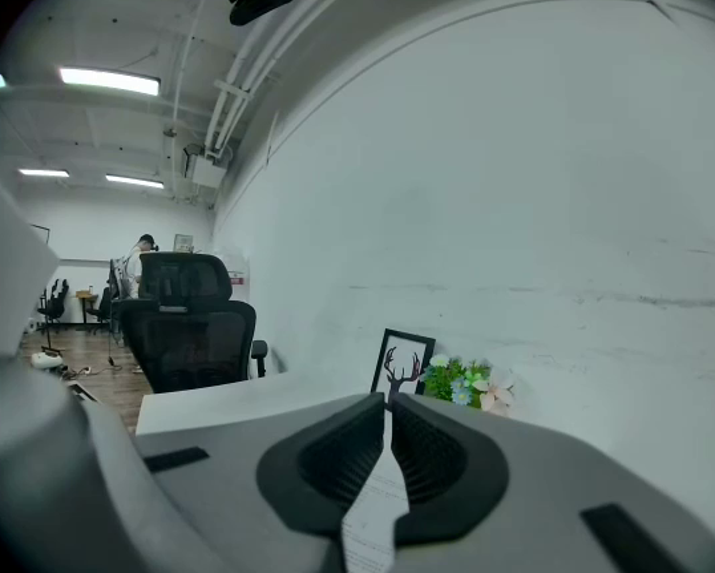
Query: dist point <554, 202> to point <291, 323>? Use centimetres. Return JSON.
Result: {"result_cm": 106.3}
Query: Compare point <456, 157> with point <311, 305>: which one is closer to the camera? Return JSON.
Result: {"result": "point <456, 157>"}
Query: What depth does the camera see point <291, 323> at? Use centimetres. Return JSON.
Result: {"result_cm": 97.8}
